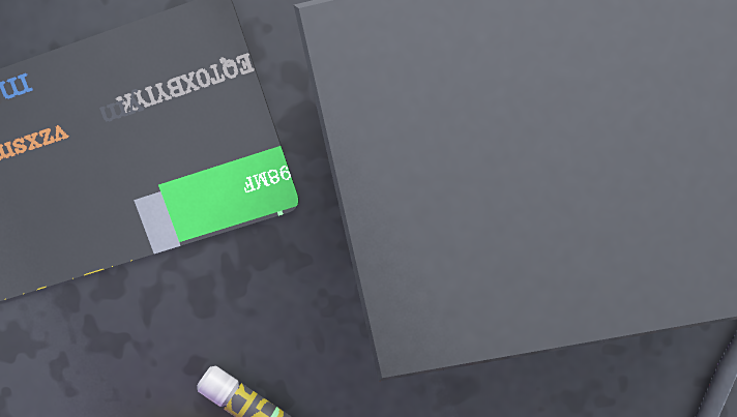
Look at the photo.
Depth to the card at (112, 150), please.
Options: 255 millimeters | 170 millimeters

170 millimeters

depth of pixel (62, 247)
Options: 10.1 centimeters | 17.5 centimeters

17.5 centimeters

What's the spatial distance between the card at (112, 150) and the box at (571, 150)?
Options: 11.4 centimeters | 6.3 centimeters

11.4 centimeters

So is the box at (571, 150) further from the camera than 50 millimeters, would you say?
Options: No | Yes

Yes

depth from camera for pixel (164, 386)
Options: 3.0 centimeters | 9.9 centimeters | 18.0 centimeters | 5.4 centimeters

18.0 centimeters

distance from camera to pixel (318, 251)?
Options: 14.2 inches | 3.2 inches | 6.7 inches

6.7 inches

